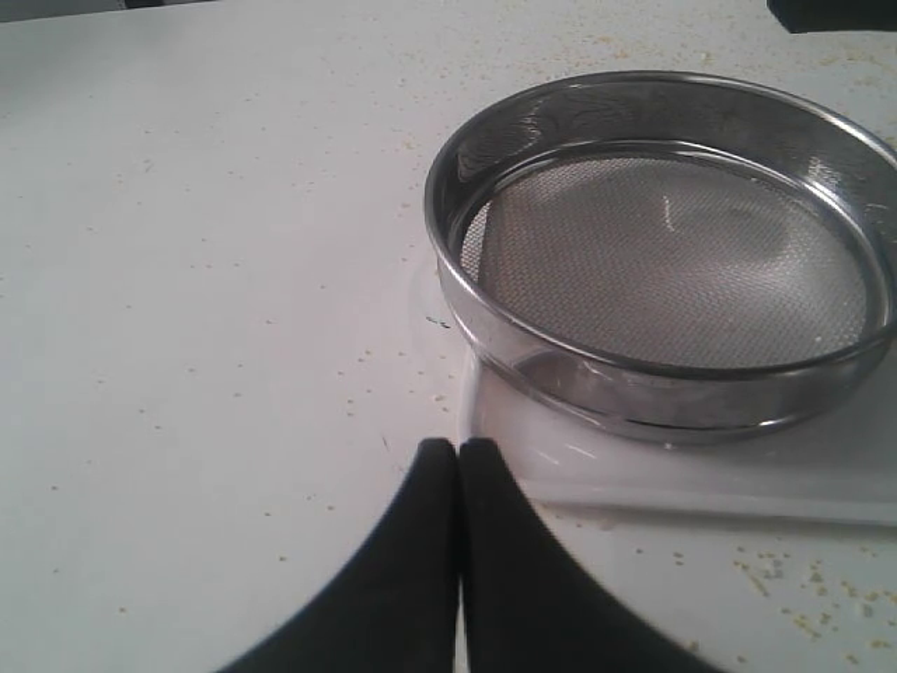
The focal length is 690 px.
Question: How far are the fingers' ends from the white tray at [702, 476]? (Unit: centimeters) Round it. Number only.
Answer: 17

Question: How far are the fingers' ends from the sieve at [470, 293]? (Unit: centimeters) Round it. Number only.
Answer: 15

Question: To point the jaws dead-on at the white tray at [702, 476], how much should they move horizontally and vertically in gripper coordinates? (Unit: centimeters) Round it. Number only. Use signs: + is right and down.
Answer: (9, 8)

